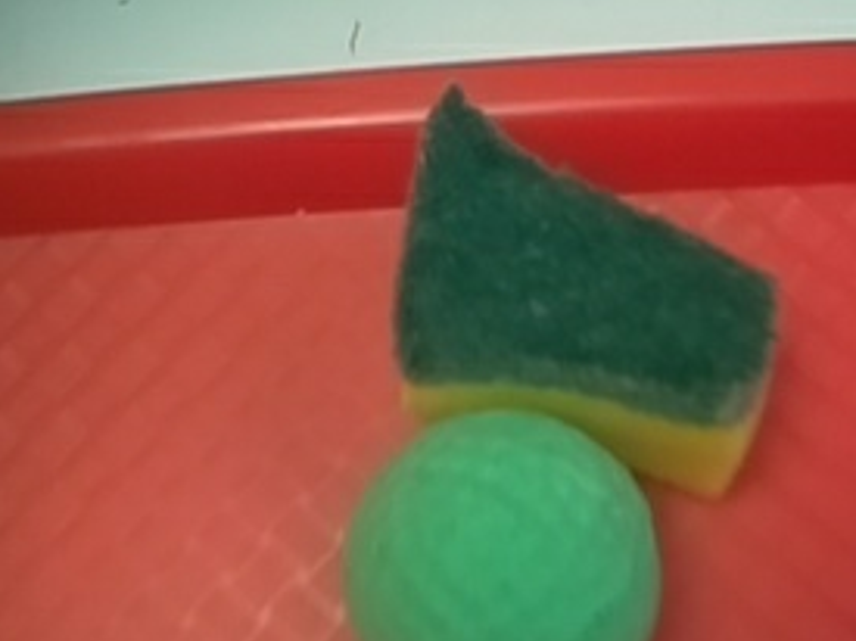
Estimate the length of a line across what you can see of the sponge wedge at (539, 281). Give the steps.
Real span ≈ 5.1 cm
Edges: (405, 245), (774, 346)
Apparent span = sqrt((774 - 405)^2 + (346 - 245)^2) = 383 px
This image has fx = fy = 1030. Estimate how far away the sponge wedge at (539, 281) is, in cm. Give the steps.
Distance from the camera = focal length * real span / apparent span = 1030 * 5.1 / 383 = 13.7 cm
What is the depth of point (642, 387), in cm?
13.4
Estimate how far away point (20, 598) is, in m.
0.162
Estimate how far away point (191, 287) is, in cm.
17.2
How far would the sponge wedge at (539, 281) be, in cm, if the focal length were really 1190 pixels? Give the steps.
Distance from the camera = focal length * real span / apparent span = 1190 * 5.1 / 383 = 15.8 cm
